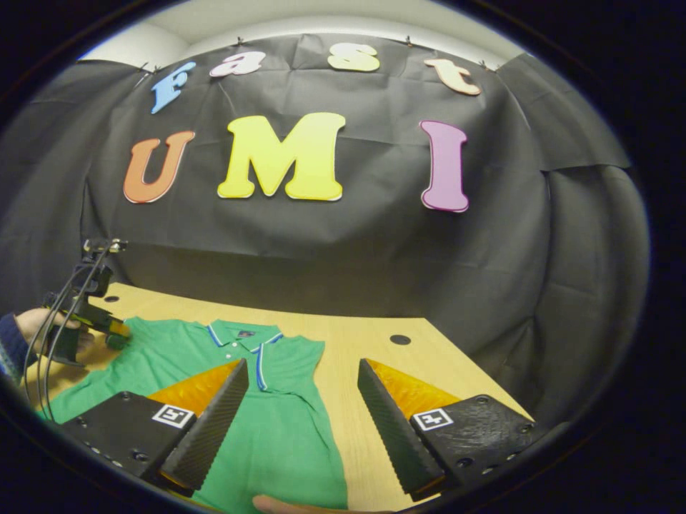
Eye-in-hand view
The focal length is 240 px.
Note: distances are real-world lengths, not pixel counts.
Query: how far between point (352, 225) and point (149, 306)
Result: 62.6 cm
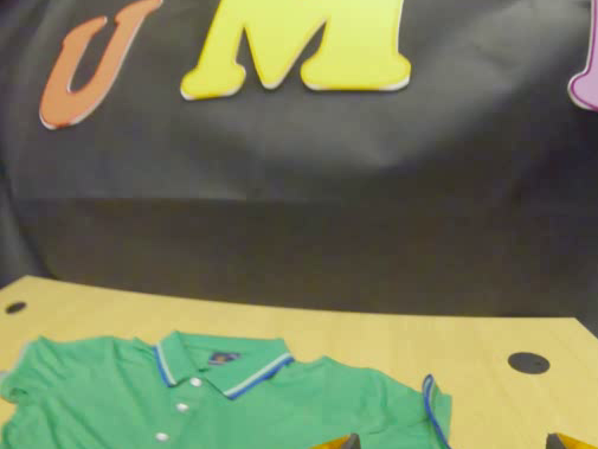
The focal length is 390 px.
Query: how far between point (445, 32) and point (521, 85)
Result: 13.7 cm
